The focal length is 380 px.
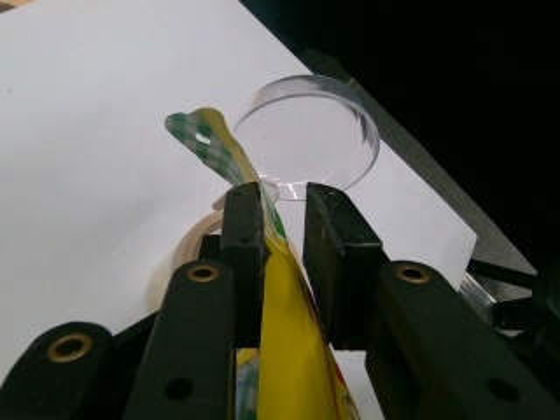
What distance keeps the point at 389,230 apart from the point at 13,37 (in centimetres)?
40.0

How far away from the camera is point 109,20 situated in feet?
1.146

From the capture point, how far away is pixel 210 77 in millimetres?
384

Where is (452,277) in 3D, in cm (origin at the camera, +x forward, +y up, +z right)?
(44.6, -7.6, 19.3)

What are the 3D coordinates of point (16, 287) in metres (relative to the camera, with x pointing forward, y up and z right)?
(0.236, -0.052, -0.175)

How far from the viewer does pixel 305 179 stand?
230mm

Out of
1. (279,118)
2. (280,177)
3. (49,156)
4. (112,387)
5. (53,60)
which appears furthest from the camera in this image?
(53,60)

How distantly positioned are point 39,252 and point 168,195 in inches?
4.20

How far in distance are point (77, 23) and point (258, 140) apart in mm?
250

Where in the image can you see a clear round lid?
(307, 139)

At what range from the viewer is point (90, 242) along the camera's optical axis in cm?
26.9

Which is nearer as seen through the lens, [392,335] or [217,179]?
[392,335]

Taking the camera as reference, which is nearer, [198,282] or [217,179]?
[198,282]

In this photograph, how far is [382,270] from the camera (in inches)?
3.03

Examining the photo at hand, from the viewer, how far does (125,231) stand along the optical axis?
28.5 centimetres

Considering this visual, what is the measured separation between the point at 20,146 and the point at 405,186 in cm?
39.4

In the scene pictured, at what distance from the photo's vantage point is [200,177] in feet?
1.101

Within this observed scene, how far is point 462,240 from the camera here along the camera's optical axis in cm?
47.8
